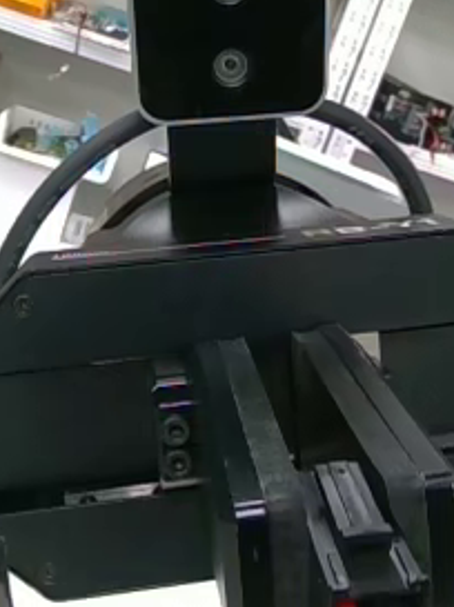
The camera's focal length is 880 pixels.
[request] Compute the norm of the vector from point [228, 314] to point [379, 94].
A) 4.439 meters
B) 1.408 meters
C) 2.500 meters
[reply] C
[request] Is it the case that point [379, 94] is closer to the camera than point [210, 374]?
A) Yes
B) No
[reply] B
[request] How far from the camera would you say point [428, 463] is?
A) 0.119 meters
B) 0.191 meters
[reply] A
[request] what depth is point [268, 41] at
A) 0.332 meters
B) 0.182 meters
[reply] B
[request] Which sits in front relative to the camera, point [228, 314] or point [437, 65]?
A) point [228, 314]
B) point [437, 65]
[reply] A
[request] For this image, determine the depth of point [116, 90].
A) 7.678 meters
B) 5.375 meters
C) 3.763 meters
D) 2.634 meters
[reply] D
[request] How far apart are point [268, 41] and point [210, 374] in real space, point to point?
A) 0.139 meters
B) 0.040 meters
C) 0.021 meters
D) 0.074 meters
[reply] D
